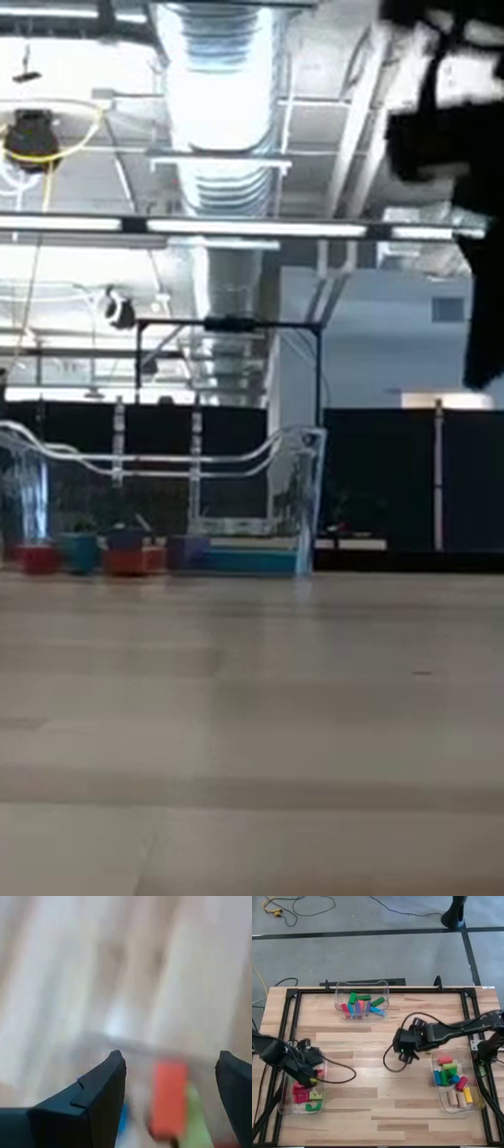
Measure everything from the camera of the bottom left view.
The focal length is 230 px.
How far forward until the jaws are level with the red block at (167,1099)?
About 82 mm.
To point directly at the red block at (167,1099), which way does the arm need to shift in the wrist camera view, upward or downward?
Down.
